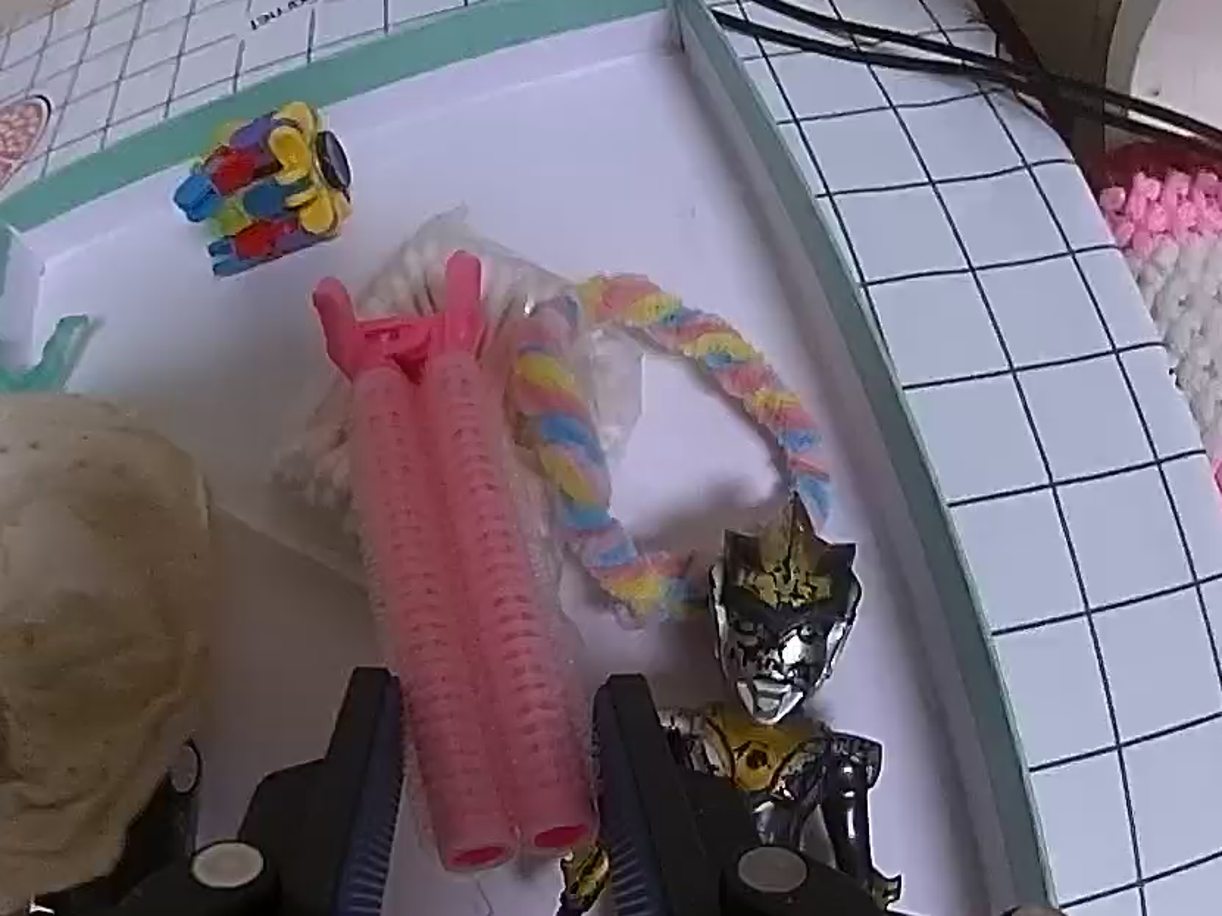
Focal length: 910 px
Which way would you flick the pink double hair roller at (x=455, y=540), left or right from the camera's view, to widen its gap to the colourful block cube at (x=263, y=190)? Right
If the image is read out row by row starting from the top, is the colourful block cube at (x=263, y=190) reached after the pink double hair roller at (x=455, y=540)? No
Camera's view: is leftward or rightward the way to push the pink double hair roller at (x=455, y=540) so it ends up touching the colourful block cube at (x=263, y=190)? Leftward
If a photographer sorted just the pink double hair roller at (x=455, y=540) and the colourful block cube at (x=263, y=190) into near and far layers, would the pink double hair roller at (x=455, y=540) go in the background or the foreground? The foreground
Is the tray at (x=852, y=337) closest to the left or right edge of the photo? Right
